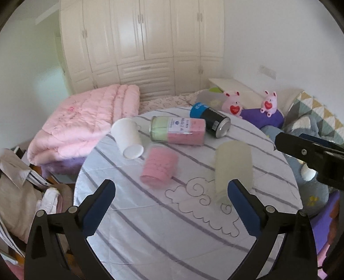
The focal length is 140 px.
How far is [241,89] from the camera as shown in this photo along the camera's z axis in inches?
52.03

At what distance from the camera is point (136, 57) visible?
5.103 ft

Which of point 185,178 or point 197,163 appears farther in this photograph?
point 197,163

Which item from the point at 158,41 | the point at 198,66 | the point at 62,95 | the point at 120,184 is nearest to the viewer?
the point at 120,184

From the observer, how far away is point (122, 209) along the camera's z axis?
0.217 m

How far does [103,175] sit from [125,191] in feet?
0.250

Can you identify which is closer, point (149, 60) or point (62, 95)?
point (149, 60)

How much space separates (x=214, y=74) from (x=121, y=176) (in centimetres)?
207.8

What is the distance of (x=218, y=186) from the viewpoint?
0.689ft

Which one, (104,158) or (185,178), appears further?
(104,158)

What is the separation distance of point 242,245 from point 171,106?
4.464ft

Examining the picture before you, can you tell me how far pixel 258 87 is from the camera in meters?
1.189

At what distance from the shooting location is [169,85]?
188.9cm

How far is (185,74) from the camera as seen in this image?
1.818 meters

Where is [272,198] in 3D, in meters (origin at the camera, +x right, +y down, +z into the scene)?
(0.209, 0.120, 0.204)

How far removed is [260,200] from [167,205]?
0.185m

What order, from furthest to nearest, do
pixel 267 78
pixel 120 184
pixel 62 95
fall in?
pixel 62 95 > pixel 267 78 > pixel 120 184

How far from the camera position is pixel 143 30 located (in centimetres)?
131.5

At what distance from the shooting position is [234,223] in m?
0.185

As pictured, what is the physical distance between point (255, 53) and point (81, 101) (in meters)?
1.887

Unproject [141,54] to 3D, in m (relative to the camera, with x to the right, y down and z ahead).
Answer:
(-0.400, -1.150, 1.536)

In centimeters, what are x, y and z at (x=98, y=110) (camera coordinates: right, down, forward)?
(-55.7, -22.9, 90.8)

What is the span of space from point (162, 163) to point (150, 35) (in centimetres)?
183.6
